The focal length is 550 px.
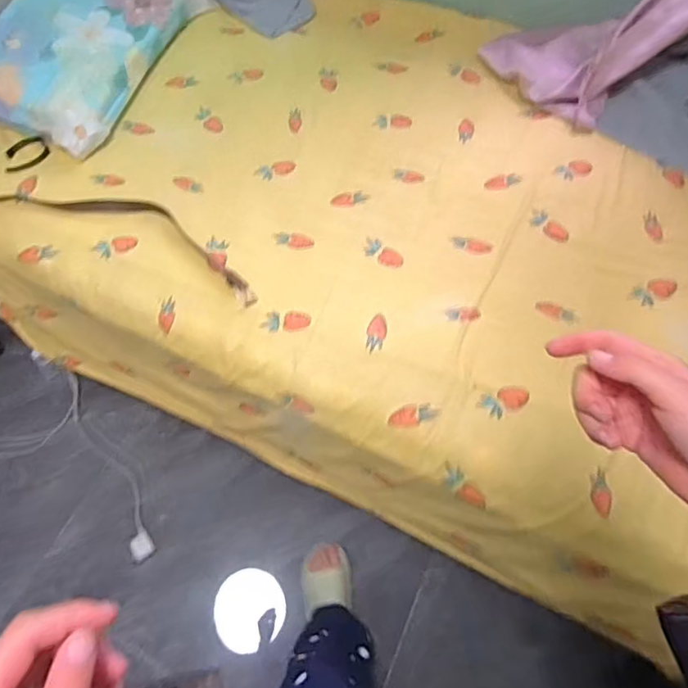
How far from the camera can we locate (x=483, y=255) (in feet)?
3.745

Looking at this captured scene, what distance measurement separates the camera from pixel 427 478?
996mm

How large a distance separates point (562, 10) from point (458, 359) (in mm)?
878

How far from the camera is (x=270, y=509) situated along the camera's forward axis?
142.3 centimetres

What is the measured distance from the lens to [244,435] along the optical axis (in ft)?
4.073

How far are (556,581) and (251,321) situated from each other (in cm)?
71.9

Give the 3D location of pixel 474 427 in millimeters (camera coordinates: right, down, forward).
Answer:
(220, 140, 983)

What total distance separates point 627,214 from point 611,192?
0.061 m

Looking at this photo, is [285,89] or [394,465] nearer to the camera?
[394,465]

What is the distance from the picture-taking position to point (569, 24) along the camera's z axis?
126.6cm

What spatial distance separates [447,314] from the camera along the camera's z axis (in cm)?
107.4

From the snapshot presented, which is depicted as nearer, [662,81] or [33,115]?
[33,115]

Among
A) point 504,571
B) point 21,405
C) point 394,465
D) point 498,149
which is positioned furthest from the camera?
point 21,405

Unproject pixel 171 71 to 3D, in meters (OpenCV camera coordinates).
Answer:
(-0.433, -0.685, 1.290)

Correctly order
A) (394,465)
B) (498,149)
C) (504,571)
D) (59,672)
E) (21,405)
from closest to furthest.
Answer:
(59,672) < (394,465) < (504,571) < (498,149) < (21,405)

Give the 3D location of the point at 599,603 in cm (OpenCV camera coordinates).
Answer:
(43.1, 43.6, 102.5)

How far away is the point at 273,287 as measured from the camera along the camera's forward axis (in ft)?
3.549

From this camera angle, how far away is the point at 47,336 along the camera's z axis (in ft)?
4.127

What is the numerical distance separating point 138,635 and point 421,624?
0.630 m

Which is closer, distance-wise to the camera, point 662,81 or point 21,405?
point 662,81

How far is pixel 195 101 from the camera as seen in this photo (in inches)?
50.34

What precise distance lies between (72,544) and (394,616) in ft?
2.531

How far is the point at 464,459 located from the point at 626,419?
0.587m
